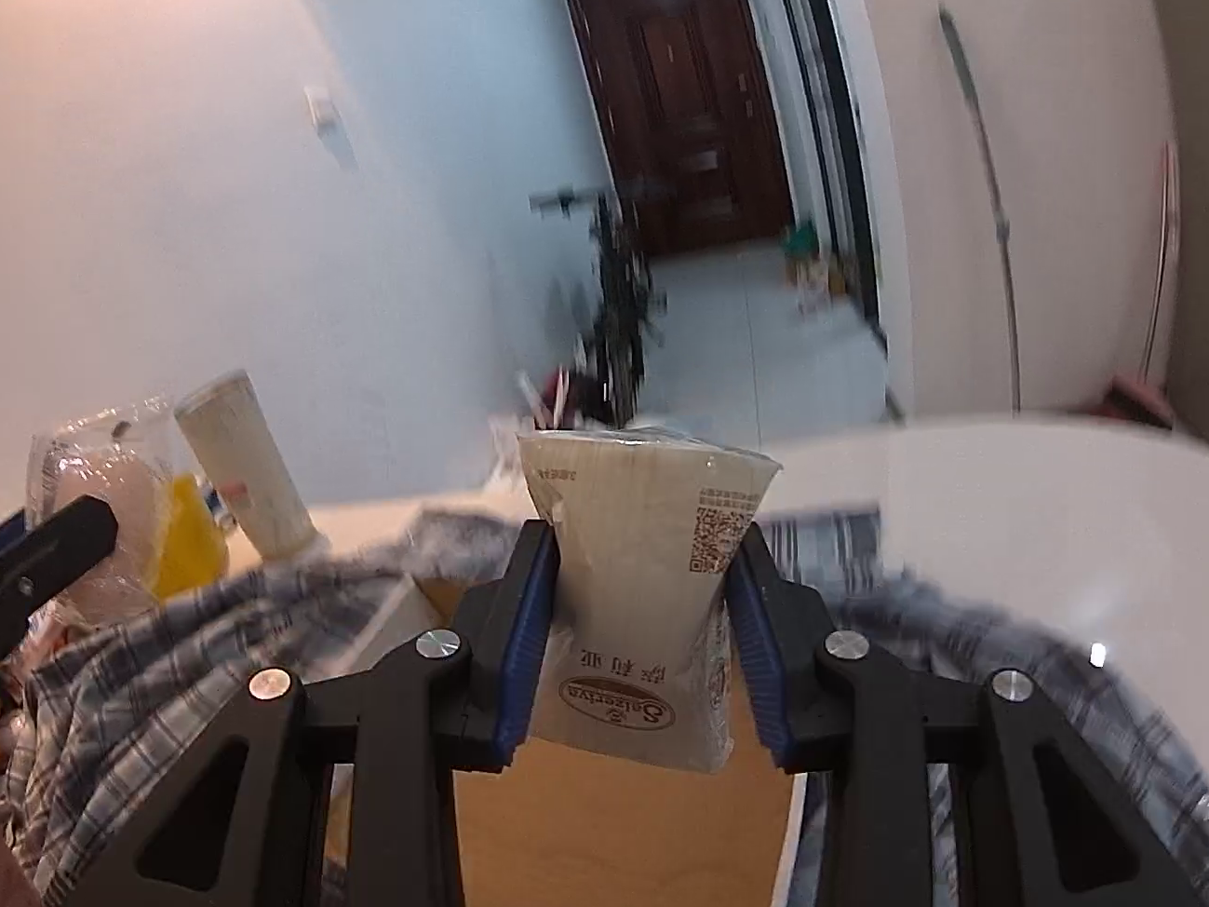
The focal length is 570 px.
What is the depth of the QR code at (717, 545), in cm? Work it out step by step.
True size ≈ 1.1 cm
Edge pixels: (713, 572), (723, 510)
Size in pixels = √((723 − 713)² + (572 − 510)²) = 63 px
Distance from the camera = focal length × true size / size in pixels = 570 × 1.1 / 63 = 10.0 cm
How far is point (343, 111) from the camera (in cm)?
115.8
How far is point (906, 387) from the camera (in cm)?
148.5
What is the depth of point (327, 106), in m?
1.093
